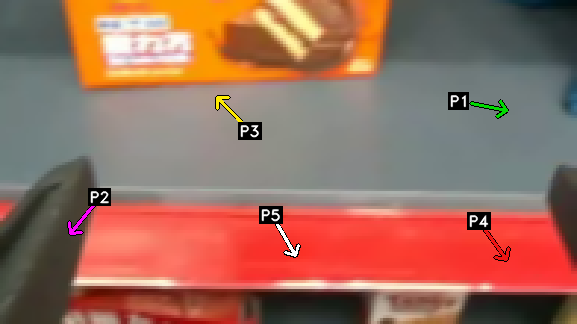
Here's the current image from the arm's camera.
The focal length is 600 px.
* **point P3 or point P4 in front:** Point P4
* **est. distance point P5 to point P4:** 10.5 cm
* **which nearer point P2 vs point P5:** Point P2
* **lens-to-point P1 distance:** 36.0 cm
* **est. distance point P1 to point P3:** 17.3 cm
